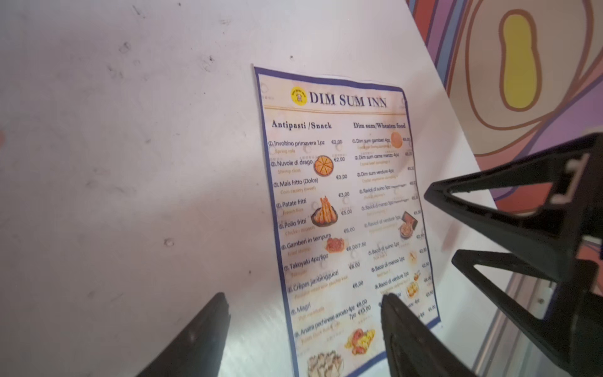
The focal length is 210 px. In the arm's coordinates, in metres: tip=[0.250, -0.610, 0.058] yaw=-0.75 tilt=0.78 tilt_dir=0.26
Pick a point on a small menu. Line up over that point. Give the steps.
Small menu: pixel (352, 249)
Where the gripper would land: (273, 283)
Offset right in the image ≈ 0.061 m
Offset up in the image ≈ 0.016 m
Image right, in the arm's axes = (cos(yaw), sin(yaw)) = (cos(-0.75), sin(-0.75)) = (0.732, -0.682)
Image up, in the arm's axes = (-sin(yaw), cos(yaw)) = (0.682, 0.732)
Move = offset right × image right + offset up × image up = 0.061 × (0.732, -0.682) + 0.016 × (0.682, 0.732) = (0.056, -0.030) m
Goal = tip + move = (0.250, -0.610) + (0.056, -0.030) = (0.306, -0.640) m
Length of the move = √(0.056² + (-0.030)²) = 0.064 m
Lined up already (within 0.02 m)? 0.064 ≥ 0.02, so no
